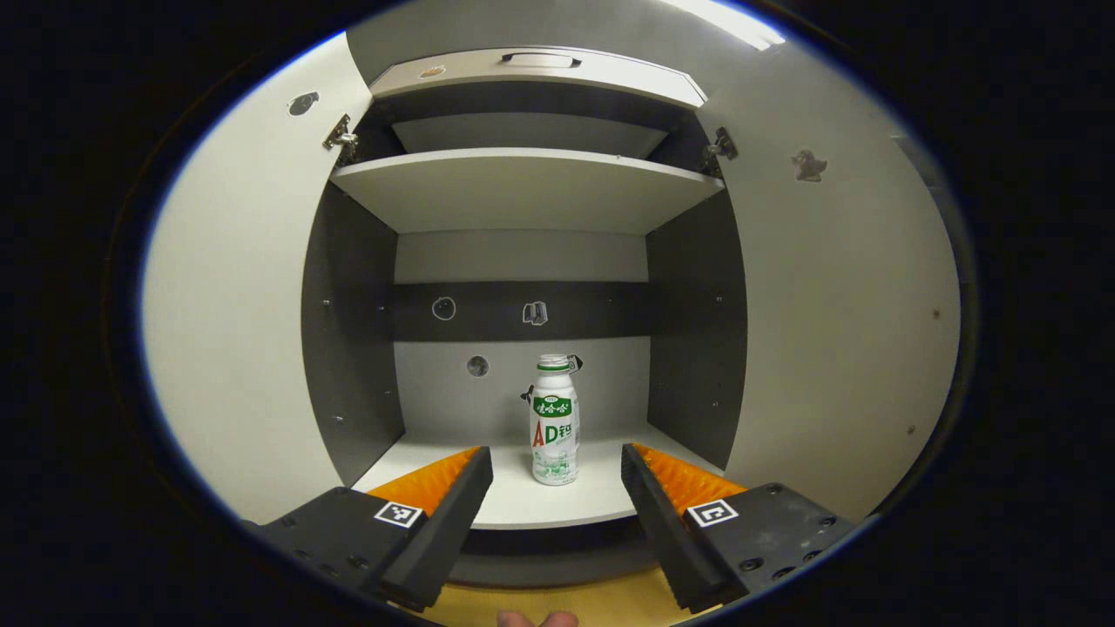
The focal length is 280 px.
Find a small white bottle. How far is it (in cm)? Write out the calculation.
Location: (555, 423)
Endpoints: (529, 419), (579, 420)
Size in the image = √((579 - 529)² + (420 - 419)²) = 50 px
Physical size ≈ 6.2 cm
Depth = focal length × physical size / size in the image = 280 × 6.2 / 50 = 34.7 cm
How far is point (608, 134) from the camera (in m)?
0.411
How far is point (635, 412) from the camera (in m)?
0.542
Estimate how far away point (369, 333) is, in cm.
37.4
